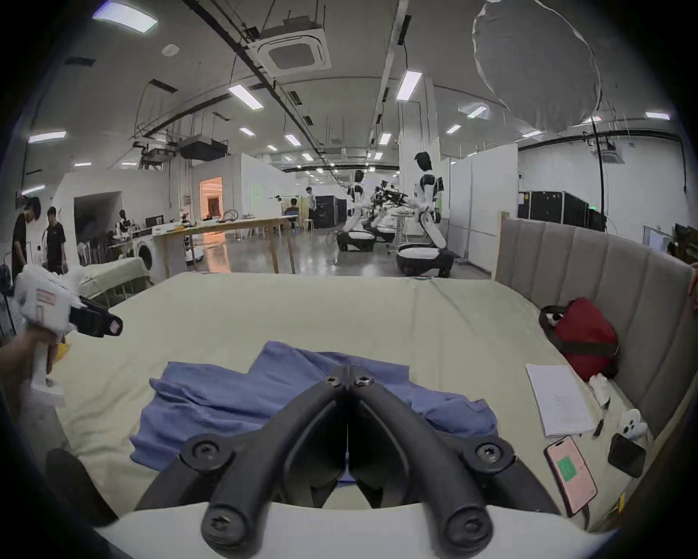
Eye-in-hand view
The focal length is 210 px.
The depth of the shirt at (241, 401) is thirty-one centimetres.
Looking through the camera, the surface at (441, 423) is about twenty-five centimetres away.
The surface at (398, 380) and the surface at (442, 232) differ in depth, and the closer of them is the surface at (398, 380).
Seen from the camera, the surface at (435, 226) lies at a depth of two hundred thirty-three centimetres.
The camera depth at the surface at (192, 187) is five hundred eighty-four centimetres.
